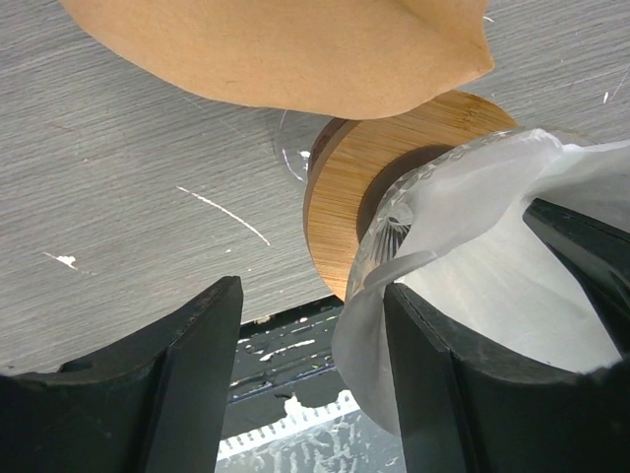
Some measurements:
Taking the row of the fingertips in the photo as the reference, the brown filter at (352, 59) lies above it.
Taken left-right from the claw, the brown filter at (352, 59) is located 0.9 cm right.
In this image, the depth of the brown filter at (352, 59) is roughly 8.1 cm.
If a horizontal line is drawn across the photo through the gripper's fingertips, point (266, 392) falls below it.
